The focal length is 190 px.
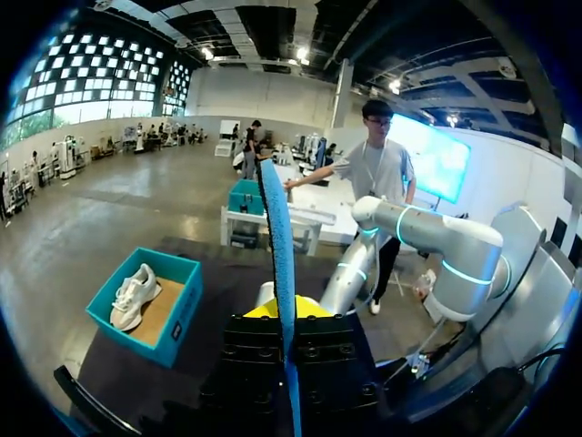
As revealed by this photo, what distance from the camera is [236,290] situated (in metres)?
0.725

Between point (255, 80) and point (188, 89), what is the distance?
3.035 meters

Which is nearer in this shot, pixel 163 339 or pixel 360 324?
pixel 163 339

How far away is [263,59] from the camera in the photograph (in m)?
5.184

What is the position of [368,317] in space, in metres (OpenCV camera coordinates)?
(0.770, 0.913, 1.597)

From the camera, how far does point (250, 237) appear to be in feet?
5.263

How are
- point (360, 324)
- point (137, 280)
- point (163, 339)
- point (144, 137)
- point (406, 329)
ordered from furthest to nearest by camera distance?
point (144, 137)
point (406, 329)
point (360, 324)
point (137, 280)
point (163, 339)

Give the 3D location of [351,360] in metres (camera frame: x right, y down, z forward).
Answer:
(0.025, 0.056, 0.060)

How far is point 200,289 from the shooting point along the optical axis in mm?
649

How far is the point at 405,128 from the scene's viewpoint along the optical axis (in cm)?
140.8

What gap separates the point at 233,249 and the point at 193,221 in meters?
2.069

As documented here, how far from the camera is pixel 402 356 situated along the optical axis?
117.6cm

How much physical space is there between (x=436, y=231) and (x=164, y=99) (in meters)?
9.332

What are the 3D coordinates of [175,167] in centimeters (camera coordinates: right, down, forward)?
(-343.3, -166.6, 493.6)

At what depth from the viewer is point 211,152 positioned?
666.9 centimetres

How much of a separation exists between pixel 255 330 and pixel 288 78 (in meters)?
7.857

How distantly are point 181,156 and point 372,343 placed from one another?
7439 mm

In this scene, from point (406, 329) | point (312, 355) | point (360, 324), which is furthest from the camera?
point (406, 329)

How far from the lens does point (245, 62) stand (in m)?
5.224

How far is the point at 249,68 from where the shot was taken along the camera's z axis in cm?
558.5

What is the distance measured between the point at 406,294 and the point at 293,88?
7206 mm

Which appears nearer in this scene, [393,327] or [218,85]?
[393,327]
